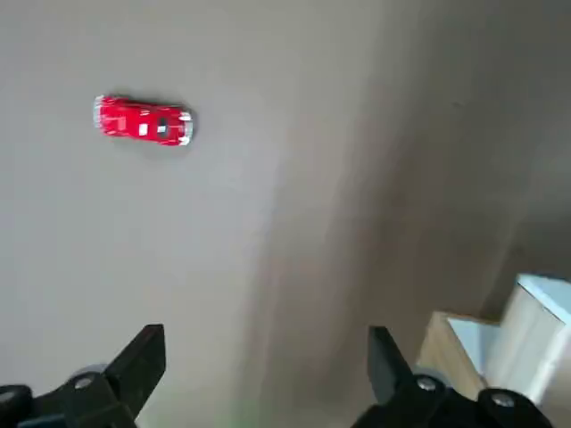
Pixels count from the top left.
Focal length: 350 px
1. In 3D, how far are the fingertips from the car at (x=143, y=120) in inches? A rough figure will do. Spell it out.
Thirteen inches
